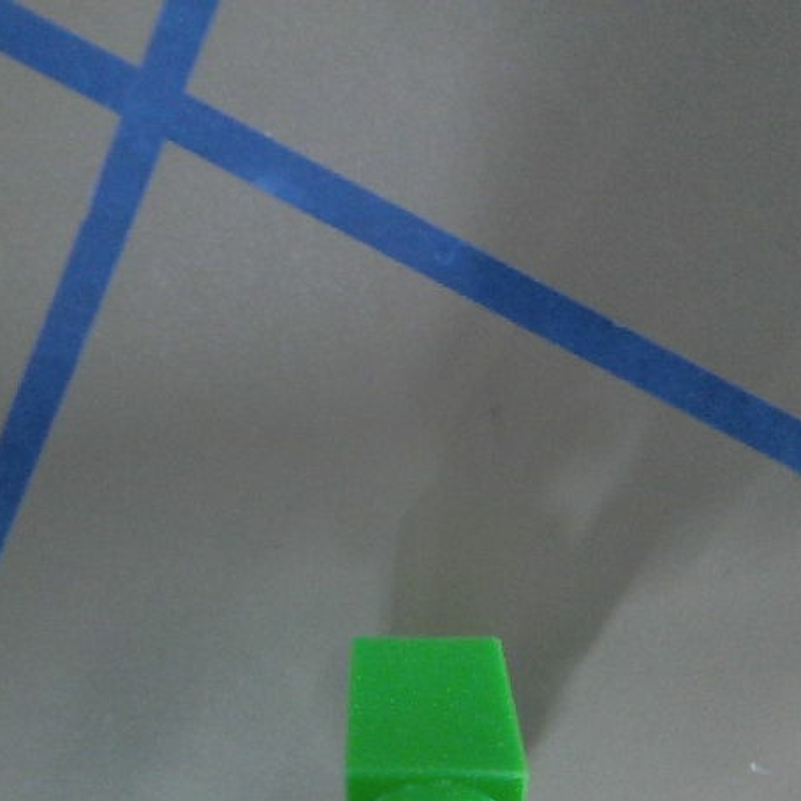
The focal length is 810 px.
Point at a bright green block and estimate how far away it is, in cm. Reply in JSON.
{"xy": [435, 743], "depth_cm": 13.9}
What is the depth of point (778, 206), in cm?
16.2
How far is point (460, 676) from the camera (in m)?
0.15
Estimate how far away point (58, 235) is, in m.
0.17
